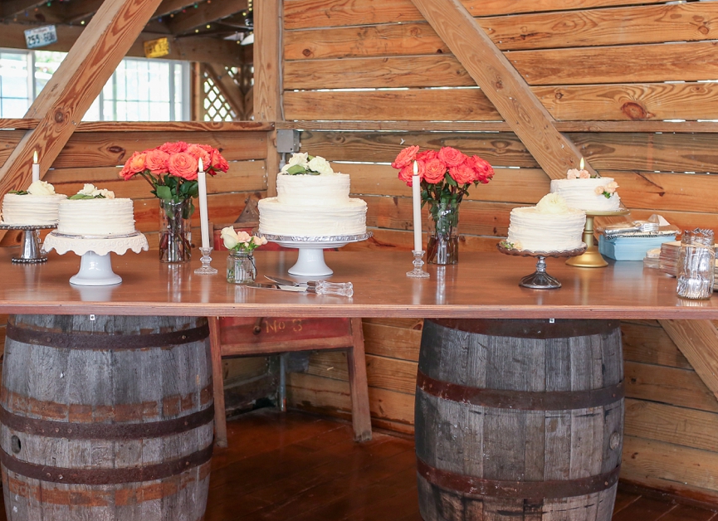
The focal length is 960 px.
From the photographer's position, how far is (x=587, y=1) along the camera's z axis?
11.4ft

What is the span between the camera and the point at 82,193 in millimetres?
2583

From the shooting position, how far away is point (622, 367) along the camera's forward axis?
2.67 meters

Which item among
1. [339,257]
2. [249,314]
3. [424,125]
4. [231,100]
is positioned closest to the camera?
[249,314]

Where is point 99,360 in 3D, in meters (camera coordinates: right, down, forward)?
(-0.68, 0.26, 2.48)

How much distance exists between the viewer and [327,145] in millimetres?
4223

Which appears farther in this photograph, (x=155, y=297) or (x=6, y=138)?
(x=6, y=138)

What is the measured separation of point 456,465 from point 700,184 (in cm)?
142

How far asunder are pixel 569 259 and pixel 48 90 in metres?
1.92

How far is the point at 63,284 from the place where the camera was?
8.37 ft

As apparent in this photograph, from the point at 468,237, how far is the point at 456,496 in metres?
1.49

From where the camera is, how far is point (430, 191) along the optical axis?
114 inches

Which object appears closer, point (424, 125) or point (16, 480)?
point (16, 480)

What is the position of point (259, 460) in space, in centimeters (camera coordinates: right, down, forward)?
(-39, 78, 375)

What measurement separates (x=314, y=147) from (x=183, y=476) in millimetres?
1982

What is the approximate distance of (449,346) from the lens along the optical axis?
8.55ft

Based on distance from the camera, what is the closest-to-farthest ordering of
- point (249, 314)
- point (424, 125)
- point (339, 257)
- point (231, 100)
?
point (249, 314) < point (339, 257) < point (424, 125) < point (231, 100)

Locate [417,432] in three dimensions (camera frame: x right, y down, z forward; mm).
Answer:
(166, 492, 2762)

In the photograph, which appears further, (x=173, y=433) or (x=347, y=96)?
(x=347, y=96)

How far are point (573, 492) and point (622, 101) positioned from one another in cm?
150

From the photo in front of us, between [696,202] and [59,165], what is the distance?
2268 millimetres

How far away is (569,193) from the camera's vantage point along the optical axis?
3.00 meters

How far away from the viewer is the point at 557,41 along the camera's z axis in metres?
3.56
